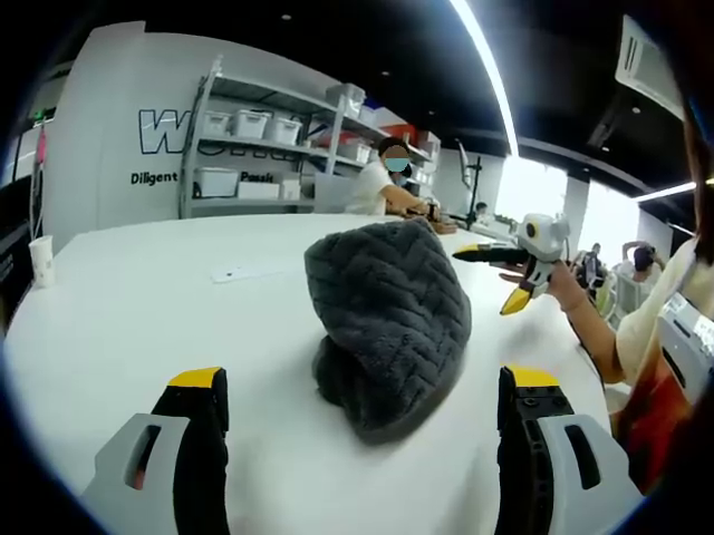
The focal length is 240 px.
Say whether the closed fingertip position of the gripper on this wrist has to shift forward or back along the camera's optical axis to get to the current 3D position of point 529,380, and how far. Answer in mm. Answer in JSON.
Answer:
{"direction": "back", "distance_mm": 46}

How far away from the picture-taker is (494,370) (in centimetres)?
22.5

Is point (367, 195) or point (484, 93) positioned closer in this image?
point (367, 195)

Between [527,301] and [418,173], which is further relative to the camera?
[418,173]

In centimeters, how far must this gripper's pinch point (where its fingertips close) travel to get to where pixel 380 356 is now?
1.9

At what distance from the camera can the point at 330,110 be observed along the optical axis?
2261 mm

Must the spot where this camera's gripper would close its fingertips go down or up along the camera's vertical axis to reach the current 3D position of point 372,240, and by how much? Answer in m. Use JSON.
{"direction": "up", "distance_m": 0.068}

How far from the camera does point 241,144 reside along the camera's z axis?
6.425ft

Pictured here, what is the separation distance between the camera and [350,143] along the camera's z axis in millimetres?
2947

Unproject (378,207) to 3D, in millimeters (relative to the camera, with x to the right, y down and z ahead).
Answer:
(112, -394, 1516)

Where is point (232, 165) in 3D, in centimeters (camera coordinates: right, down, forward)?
(-141.8, -112.7, 215.1)

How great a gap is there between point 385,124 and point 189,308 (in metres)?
4.65

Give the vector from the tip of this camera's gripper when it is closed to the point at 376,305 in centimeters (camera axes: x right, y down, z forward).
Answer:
(1.2, -2.6, 2.6)

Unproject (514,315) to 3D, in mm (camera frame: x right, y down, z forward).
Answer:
(291, 91, 376)

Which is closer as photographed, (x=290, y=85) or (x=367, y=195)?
(x=367, y=195)

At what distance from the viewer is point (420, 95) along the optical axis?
3.30m

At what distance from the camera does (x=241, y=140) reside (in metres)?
1.61

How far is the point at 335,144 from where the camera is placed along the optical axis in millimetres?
2347

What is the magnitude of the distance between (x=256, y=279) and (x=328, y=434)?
0.29 metres

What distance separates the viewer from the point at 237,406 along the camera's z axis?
14.0 centimetres

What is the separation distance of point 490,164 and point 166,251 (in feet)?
20.42

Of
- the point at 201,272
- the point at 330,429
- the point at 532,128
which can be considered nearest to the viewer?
the point at 330,429

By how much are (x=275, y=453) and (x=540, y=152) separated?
650.4cm

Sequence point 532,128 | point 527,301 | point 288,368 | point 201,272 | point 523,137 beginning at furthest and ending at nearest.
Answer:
point 523,137
point 532,128
point 201,272
point 527,301
point 288,368

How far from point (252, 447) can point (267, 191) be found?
2.48m

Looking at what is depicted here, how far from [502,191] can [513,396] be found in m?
6.02

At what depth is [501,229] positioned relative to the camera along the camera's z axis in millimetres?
3188
